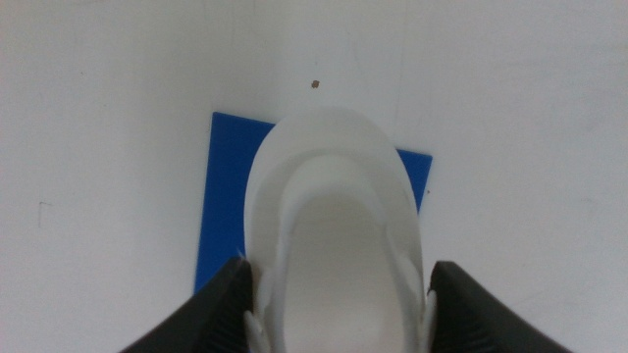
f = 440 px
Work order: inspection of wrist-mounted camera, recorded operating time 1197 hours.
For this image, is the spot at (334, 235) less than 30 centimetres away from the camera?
Yes
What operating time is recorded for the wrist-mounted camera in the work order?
The recorded operating time is 1197 hours.
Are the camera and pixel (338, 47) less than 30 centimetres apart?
Yes
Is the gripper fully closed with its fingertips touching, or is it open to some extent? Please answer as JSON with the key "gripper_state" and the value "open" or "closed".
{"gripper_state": "open"}
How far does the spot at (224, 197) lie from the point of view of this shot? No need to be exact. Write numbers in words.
Twenty-one centimetres
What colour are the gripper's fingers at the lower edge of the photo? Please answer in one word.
Black
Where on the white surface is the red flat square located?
The flat square on the white surface is blue, not red, and it lies near the centre, partly hidden behind the white object.
